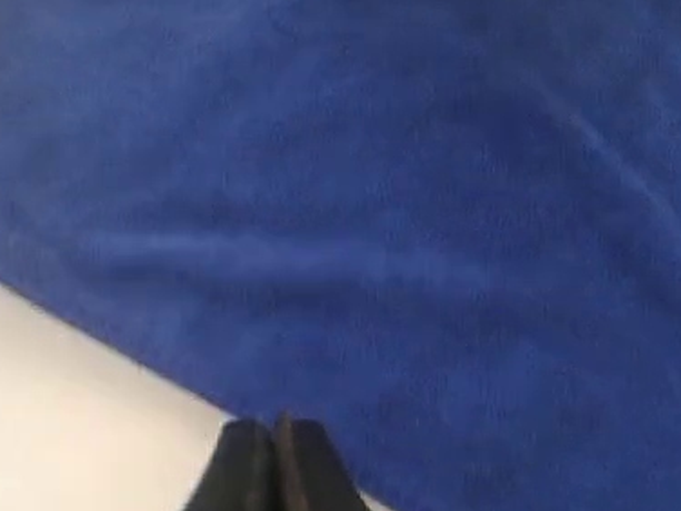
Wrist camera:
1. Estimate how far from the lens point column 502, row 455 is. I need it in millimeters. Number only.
239
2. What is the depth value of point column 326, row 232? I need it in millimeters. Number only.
257
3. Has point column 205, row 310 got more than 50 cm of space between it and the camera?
no
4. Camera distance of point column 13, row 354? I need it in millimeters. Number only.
241
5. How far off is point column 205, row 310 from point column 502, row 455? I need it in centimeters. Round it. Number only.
9
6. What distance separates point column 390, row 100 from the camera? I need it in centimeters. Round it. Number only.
28
